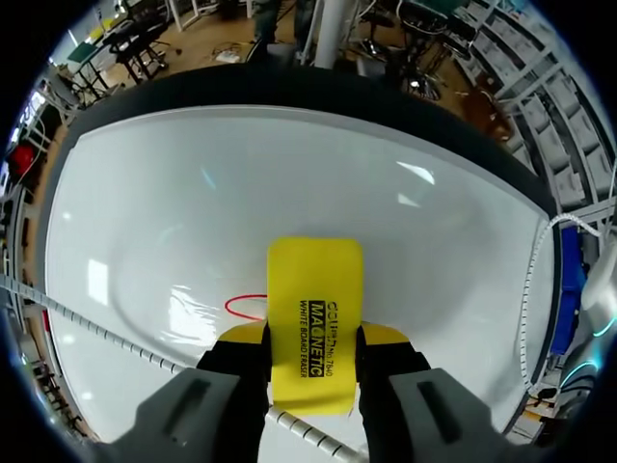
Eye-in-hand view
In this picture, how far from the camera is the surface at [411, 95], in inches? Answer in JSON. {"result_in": 6.6}
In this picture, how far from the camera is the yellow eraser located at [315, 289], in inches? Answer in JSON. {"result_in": 3.7}
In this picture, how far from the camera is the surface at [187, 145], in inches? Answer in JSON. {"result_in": 5.3}
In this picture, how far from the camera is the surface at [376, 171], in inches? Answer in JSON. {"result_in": 5.7}
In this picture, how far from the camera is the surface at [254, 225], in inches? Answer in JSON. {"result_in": 5.1}
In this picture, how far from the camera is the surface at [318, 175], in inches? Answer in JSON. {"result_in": 5.5}
